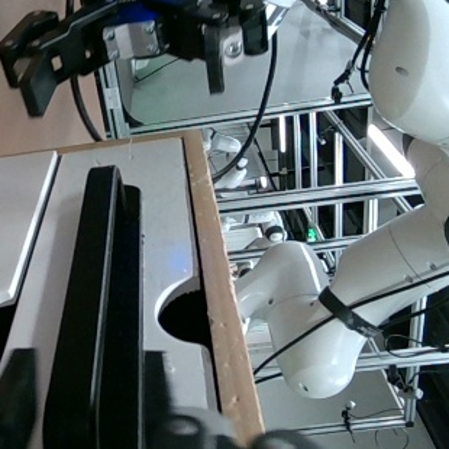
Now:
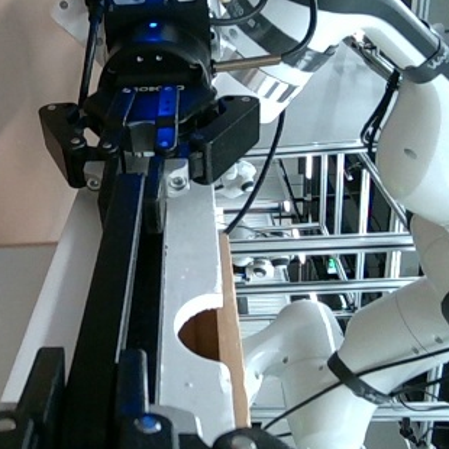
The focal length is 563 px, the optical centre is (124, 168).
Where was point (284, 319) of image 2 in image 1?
[266, 262]
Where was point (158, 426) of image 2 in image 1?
on the gripper
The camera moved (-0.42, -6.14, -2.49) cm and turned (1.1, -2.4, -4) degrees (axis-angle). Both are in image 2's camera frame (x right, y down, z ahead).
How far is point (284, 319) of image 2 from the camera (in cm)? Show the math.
In image 1: (266, 262)
Lens distortion: small
Corrected for the turn = (266, 262) rotated by (-1.1, 2.4, 4) degrees = (284, 285)
Shift in y = 285 - 319 = -34 px
Pixels from centre = 285 - 168 = 117 px
Depth = (focal length × move down - pixels from centre × move ahead) / shift = (563 × (-6.14) - 117 × (-2.49)) / (-34) = (-3456.82 - (-291.33)) / (-34) = -3165.49 / (-34) = 93.1 cm
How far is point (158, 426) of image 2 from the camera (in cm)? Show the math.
In image 1: it moves with the camera, so can't triangulate
Estimated depth ≈ 11.7 cm
